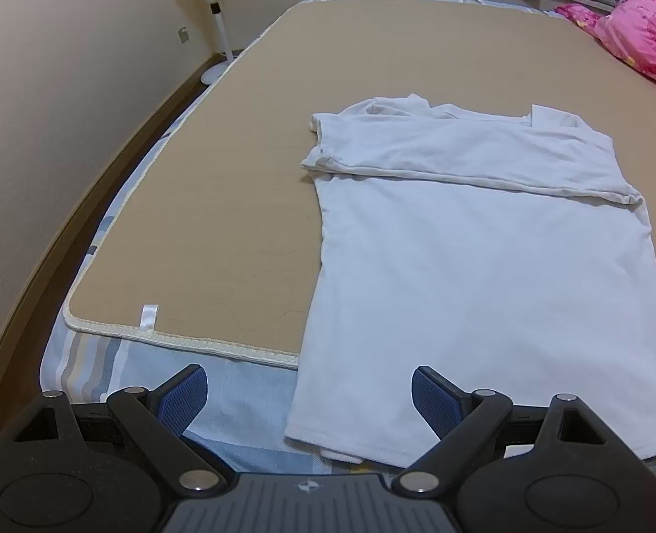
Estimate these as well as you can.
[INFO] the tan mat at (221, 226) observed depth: 47.5 cm
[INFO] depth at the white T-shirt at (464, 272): 38.1 cm
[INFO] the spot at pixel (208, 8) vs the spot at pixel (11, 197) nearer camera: The spot at pixel (11, 197)
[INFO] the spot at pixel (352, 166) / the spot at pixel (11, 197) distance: 128.8 cm
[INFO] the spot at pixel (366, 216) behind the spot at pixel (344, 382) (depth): 11.3 cm
